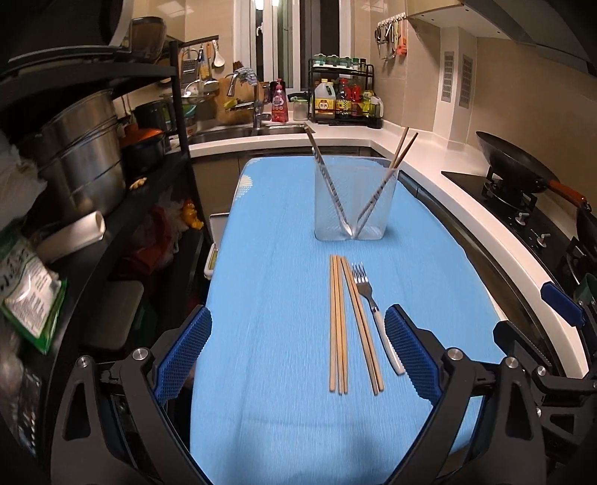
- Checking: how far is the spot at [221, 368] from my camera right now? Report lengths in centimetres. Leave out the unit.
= 24.4
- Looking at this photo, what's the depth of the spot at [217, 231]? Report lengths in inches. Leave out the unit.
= 43.1
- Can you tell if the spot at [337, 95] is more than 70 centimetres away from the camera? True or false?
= true
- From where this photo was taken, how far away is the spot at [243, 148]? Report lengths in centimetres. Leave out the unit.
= 88.6
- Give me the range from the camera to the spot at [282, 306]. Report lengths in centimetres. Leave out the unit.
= 32.5
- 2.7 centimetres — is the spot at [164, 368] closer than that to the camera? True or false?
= false
